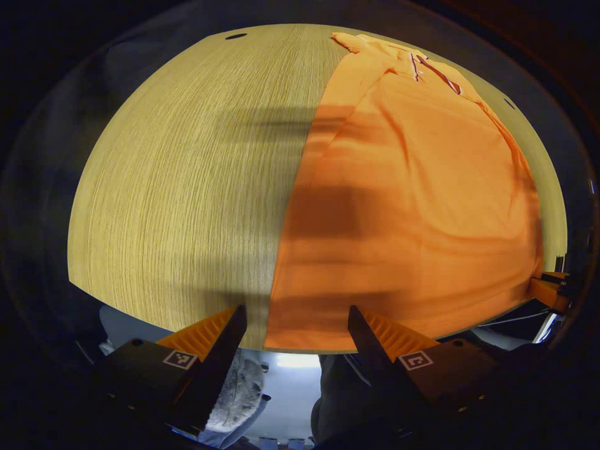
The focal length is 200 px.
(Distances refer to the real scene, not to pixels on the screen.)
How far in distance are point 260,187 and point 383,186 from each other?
0.391ft

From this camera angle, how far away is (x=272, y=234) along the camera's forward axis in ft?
0.582

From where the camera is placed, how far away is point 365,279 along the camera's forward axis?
16.7cm

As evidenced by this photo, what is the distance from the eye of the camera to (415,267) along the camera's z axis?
0.166 m

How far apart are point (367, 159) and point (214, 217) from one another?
0.539 feet

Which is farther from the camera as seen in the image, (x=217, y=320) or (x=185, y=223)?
(x=185, y=223)

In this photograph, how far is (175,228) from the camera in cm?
17.7

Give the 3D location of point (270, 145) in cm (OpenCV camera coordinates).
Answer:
(-3.0, -9.4, 19.0)

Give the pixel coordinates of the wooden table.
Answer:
(165, 187)

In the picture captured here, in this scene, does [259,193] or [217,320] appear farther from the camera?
[259,193]

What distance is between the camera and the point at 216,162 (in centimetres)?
18.6

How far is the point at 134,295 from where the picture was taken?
16.5cm

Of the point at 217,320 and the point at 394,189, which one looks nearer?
the point at 217,320

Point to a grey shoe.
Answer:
(239,400)

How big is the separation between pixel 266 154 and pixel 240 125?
0.056 metres

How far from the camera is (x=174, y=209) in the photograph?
7.05 inches

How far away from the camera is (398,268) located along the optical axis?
0.166 metres

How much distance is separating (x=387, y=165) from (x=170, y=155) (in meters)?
0.242

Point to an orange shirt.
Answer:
(416,200)

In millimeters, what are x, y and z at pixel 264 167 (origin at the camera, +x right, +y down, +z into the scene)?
(-34, -64, 186)
